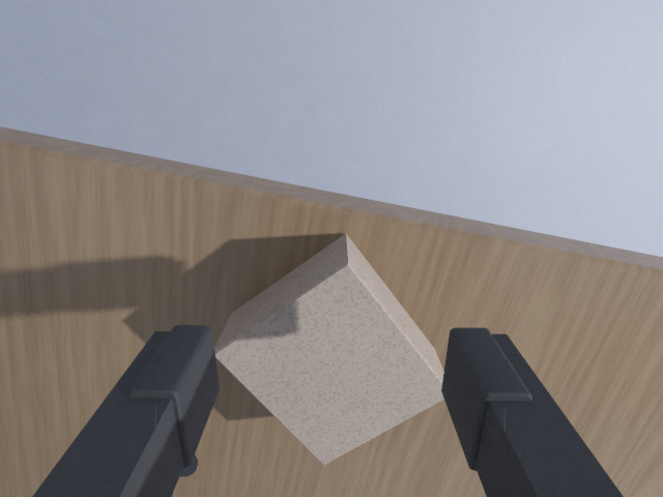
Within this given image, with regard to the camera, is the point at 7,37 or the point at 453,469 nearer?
the point at 453,469

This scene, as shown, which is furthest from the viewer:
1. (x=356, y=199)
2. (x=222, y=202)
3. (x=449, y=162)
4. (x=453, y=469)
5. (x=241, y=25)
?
(x=449, y=162)

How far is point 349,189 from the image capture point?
0.843 metres

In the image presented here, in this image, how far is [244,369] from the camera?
150mm

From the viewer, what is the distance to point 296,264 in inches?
6.67

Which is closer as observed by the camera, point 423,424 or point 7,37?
point 423,424

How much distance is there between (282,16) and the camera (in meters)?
0.730

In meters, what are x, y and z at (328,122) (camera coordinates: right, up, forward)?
(-0.005, 0.257, 0.796)

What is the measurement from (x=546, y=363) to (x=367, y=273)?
106 mm

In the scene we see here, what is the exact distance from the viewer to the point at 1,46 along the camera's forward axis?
753mm

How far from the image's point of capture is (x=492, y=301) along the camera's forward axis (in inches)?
6.88

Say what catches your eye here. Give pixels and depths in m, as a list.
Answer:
- box (332, 353): 0.147 m

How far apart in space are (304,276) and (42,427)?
0.557ft

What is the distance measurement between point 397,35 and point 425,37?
0.053 meters

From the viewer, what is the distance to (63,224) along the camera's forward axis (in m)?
0.164

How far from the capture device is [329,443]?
0.533ft

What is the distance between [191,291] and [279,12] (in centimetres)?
72.1

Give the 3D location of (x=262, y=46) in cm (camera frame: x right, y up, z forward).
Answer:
(-13.2, 38.9, 74.8)
